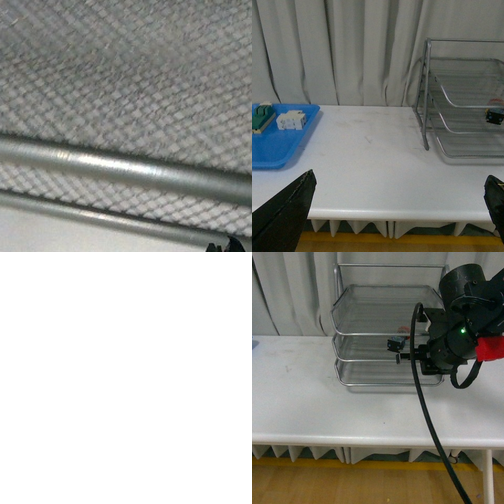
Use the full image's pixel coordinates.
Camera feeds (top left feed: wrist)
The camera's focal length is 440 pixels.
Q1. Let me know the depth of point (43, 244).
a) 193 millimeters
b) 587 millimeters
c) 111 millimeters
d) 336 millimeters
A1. a

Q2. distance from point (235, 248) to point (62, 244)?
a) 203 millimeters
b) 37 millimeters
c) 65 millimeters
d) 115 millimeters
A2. d

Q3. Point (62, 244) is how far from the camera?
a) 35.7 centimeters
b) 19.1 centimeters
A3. b

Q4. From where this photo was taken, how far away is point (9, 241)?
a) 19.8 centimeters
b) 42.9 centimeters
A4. a

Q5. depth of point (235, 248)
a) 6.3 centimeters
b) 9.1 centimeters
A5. b

